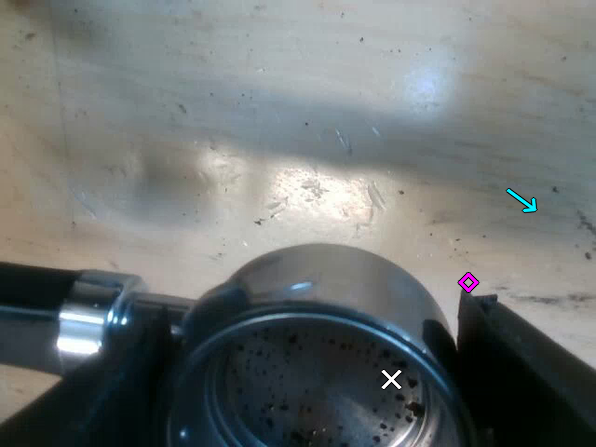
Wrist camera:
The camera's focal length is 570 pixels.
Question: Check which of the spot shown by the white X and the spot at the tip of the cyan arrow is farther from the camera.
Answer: the spot at the tip of the cyan arrow

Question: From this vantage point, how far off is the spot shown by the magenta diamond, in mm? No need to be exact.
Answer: 217 mm

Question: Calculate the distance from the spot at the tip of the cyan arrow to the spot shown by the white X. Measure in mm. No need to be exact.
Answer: 114 mm

